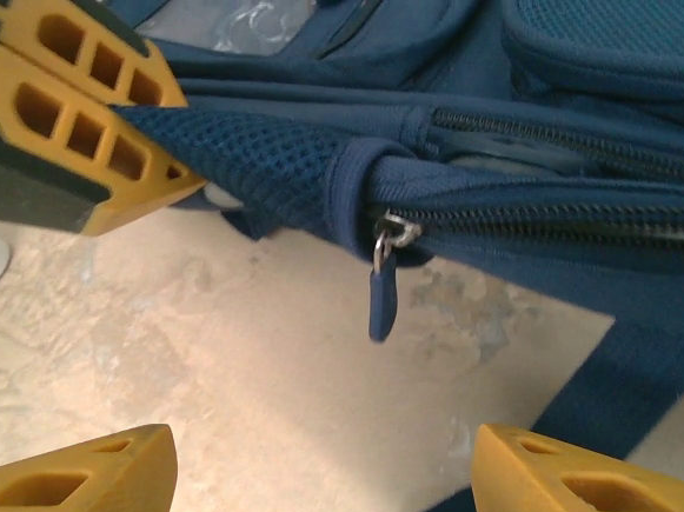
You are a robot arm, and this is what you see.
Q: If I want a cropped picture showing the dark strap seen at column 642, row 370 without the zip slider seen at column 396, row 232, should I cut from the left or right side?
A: left
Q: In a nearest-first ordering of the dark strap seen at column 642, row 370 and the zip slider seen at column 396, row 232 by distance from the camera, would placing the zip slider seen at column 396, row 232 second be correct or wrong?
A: wrong
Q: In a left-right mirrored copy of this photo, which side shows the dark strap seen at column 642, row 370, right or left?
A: left
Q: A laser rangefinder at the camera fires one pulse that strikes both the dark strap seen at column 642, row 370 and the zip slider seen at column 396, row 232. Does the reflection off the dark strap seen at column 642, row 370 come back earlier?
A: no
